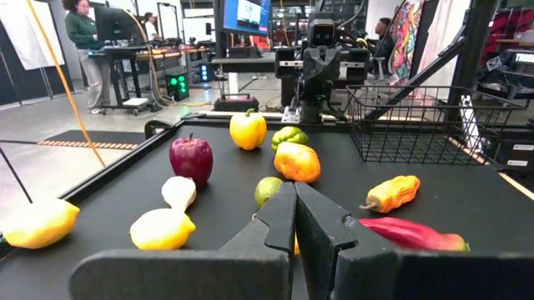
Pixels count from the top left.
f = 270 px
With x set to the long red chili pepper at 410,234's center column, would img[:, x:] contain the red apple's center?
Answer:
no
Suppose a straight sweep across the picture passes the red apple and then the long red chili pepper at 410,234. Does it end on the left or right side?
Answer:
right
